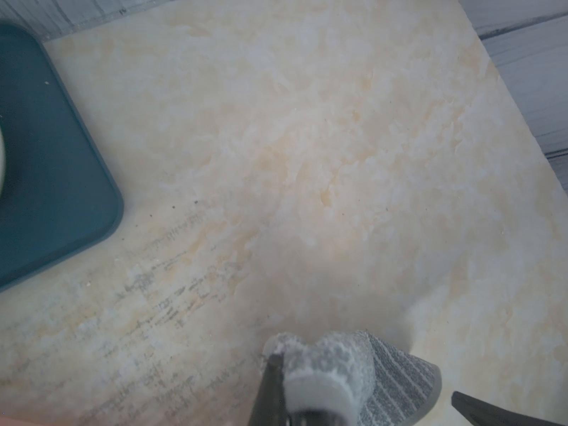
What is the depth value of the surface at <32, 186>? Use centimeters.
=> 21 cm.
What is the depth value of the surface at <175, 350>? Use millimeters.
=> 222 mm.
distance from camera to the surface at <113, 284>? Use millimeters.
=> 217 mm.
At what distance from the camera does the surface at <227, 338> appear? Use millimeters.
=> 235 mm.
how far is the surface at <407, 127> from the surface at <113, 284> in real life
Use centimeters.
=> 38 cm.
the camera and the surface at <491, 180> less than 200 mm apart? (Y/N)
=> N.
